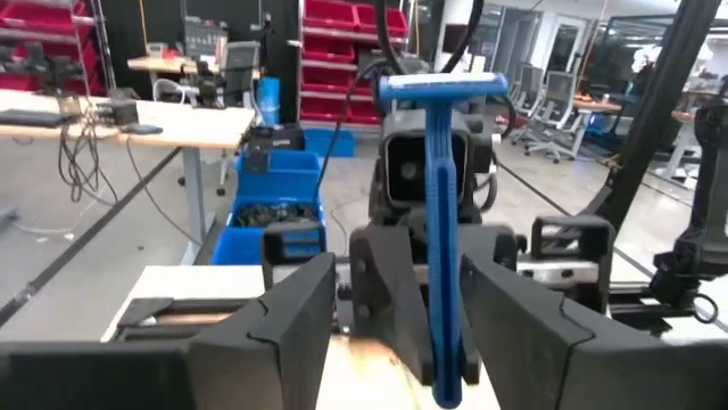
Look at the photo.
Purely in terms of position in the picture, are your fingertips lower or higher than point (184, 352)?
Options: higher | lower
higher
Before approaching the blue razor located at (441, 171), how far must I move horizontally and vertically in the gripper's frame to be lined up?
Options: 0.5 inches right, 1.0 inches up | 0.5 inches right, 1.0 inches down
0.5 inches right, 1.0 inches up
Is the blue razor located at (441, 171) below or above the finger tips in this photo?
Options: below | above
above
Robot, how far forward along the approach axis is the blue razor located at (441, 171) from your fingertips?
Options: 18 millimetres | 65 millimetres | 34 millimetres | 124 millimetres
18 millimetres
